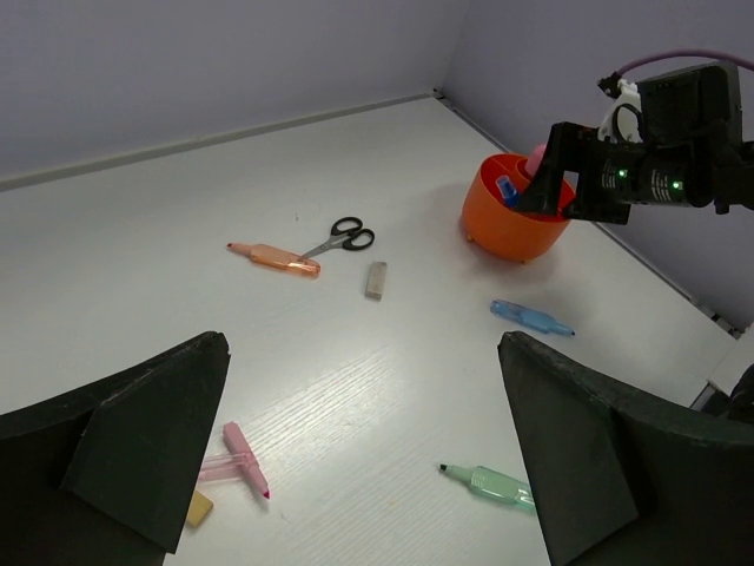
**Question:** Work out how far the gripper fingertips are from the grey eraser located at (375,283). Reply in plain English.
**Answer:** Estimated at 0.428 m.

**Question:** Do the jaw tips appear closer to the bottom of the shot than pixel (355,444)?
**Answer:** No.

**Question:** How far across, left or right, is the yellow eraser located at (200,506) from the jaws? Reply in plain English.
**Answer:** From here, 0.142 m to the left.

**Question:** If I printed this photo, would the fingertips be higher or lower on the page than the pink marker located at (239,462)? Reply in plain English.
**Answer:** The fingertips are higher in the photo.

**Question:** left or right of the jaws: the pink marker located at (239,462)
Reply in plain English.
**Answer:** Hmm, left.

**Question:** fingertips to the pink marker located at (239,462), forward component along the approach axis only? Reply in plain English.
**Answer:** 0.055 m forward.

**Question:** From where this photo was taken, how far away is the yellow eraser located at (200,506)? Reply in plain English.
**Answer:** It's about 0.377 m away.

